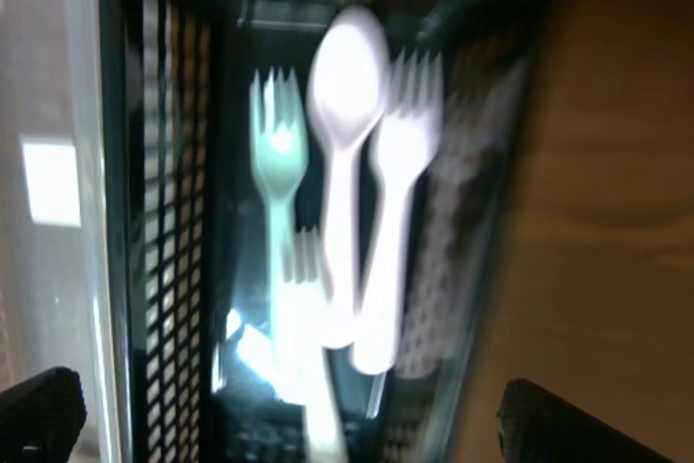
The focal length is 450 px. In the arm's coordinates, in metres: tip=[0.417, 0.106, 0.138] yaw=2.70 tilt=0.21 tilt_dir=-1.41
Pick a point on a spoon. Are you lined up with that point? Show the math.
Spoon: pixel (348, 84)
Spot straight below the gripper: (320, 247)
Gap right in the picture ≈ 0.011 m
Gap up in the picture ≈ 0.076 m
Picture right, in the arm's axes = (cos(yaw), sin(yaw)) = (cos(2.70), sin(2.70)) = (-0.904, 0.427)
Picture up, in the arm's axes = (-sin(yaw), cos(yaw)) = (-0.427, -0.904)
Move = gap right × picture right + gap up × picture up = 0.011 × (-0.904, 0.427) + 0.076 × (-0.427, -0.904) = (-0.042, -0.064) m
New position = tip + move = (0.417, 0.106) + (-0.042, -0.064) = (0.375, 0.042) m
Distance to move = √((-0.042)² + (-0.064)²) = 0.077 m
Lined up (within 0.02 m)? 0.077 ≥ 0.02, so no
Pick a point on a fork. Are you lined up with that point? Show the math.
Fork: pixel (406, 139)
Spot straight below the gripper: (320, 247)
Gap right in the picture ≈ 0.037 m
Gap up in the picture ≈ 0.053 m
Picture right, in the arm's axes = (cos(yaw), sin(yaw)) = (cos(2.70), sin(2.70)) = (-0.904, 0.427)
Picture up, in the arm's axes = (-sin(yaw), cos(yaw)) = (-0.427, -0.904)
Move = gap right × picture right + gap up × picture up = 0.037 × (-0.904, 0.427) + 0.053 × (-0.427, -0.904) = (-0.056, -0.032) m
New position = tip + move = (0.417, 0.106) + (-0.056, -0.032) = (0.361, 0.074) m
Distance to move = √((-0.056)² + (-0.032)²) = 0.064 m
Lined up (within 0.02 m)? 0.064 ≥ 0.02, so no
